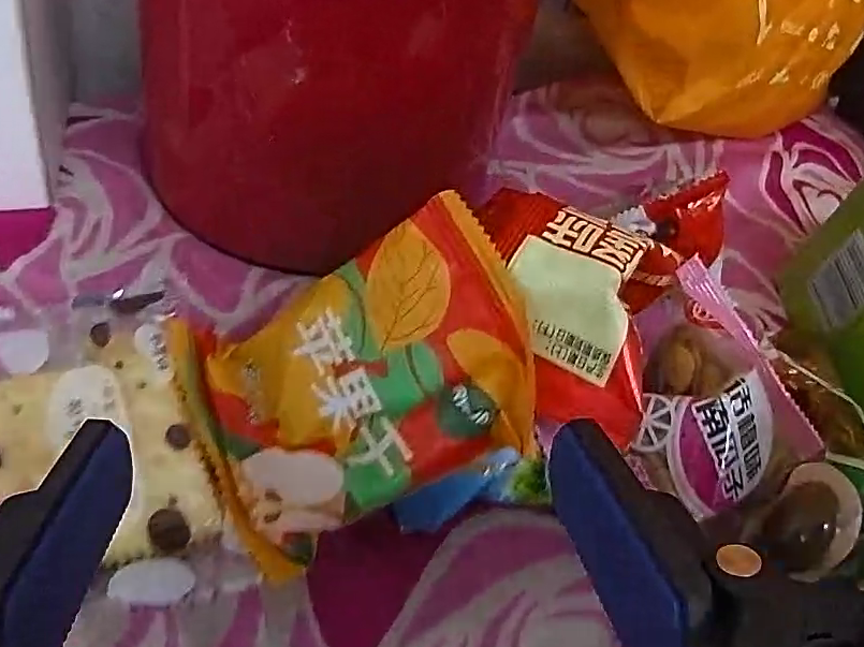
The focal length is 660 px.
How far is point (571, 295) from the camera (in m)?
0.15
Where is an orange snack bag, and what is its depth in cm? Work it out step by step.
Location: (400, 369)
Endpoints: (212, 460), (523, 308)
Apparent size = √((523 − 212)² + (460 − 308)²) = 346 px
Actual size ≈ 8.3 cm
Distance from the camera = focal length × actual size / apparent size = 660 × 8.3 / 346 = 15.8 cm
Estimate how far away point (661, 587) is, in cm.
6.8
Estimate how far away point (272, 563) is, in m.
0.14
